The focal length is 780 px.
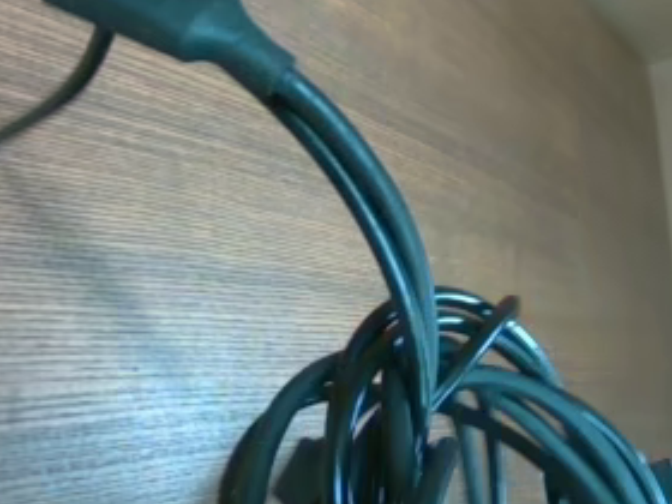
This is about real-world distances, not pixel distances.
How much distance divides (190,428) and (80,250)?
7.9 cm

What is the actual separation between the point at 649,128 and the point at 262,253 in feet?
2.343

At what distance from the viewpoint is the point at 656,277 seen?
84.1 centimetres

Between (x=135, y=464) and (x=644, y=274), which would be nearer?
(x=135, y=464)

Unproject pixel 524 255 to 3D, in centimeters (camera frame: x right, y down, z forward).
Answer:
(14.1, 0.3, 56.8)

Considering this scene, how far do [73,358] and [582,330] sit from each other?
0.472 meters

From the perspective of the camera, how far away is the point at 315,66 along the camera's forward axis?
39.9cm

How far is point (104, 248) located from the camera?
285 mm

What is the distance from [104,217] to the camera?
287 millimetres

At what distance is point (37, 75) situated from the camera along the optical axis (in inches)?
10.84

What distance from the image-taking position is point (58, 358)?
265 mm

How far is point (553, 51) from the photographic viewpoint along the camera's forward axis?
67.6cm

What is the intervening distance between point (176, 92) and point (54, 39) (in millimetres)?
53

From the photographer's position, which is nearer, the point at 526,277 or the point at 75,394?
the point at 75,394

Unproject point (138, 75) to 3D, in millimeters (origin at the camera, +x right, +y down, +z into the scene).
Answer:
(-74, -67, 308)

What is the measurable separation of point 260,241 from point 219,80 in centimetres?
7.1

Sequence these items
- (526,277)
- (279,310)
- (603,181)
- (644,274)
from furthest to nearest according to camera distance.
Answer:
(644,274) > (603,181) > (526,277) > (279,310)

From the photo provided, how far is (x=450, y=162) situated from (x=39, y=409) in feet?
1.019

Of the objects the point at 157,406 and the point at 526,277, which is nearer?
the point at 157,406

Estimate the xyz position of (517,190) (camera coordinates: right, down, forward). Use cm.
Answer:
(13.6, -4.6, 57.3)

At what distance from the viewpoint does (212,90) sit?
0.338 meters

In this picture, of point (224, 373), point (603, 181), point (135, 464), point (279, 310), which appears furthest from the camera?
point (603, 181)

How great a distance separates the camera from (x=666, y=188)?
935 millimetres
